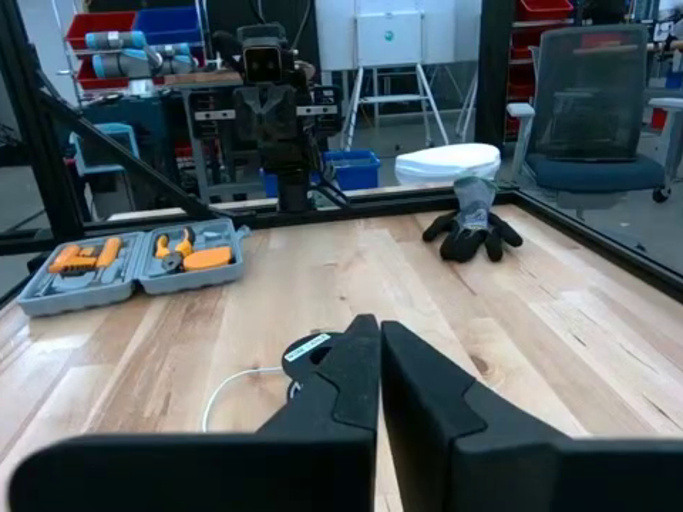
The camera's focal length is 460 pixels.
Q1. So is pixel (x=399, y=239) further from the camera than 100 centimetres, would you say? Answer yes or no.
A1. No.

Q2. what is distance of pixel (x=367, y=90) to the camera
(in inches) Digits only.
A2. 186.2

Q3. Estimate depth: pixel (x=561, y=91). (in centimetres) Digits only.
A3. 213.8

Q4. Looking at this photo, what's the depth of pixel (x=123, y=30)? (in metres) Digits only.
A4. 3.460

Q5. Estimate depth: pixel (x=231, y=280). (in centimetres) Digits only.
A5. 55.0

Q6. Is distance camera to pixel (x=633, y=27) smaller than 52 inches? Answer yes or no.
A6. No.

